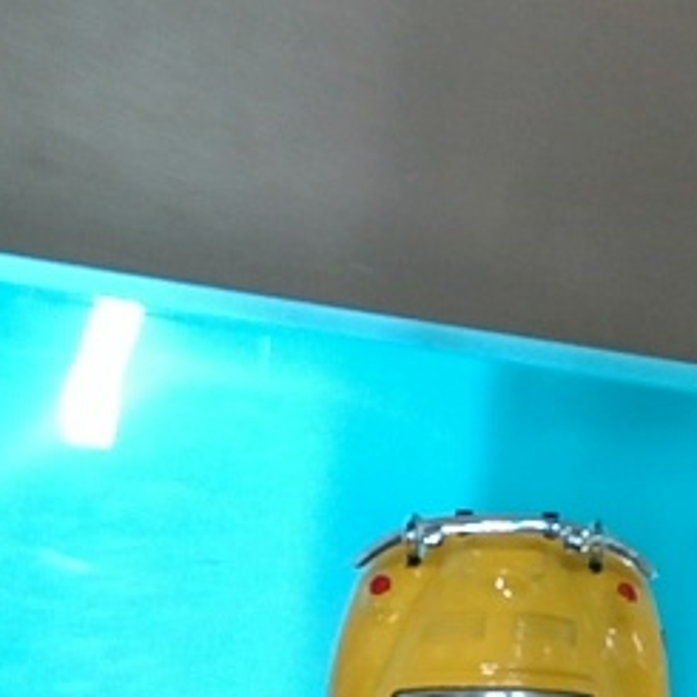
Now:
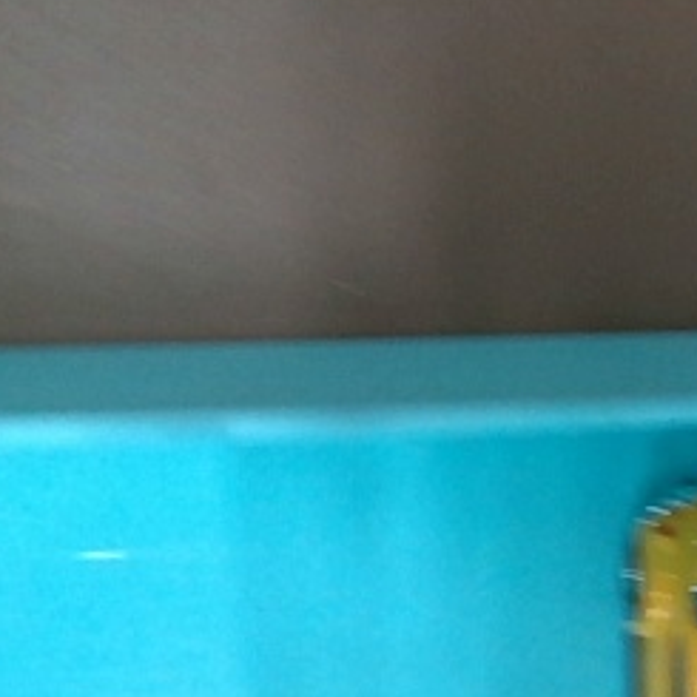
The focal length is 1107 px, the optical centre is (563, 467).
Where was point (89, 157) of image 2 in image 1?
[140, 100]
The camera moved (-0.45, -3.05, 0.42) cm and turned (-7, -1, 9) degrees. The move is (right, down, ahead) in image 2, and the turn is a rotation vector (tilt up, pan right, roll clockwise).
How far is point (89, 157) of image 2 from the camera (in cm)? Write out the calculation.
In image 1: (140, 100)
Lens distortion: small
Corrected for the turn = (140, 100) rotated by (7, 1, -9) degrees = (78, 20)
Disparity in y = 20 − 157 = -137 px
Pixels from centre = 20 − 467 = -447 px
Depth = (focal length × move down − pixels from centre × move ahead) ÷ disparity = (1107 × (-3.05) − (-447) × 0.42) ÷ (-137) = (-3376.35 − (-187.74)) ÷ (-137) = -3188.61 ÷ (-137) = 23.3 cm
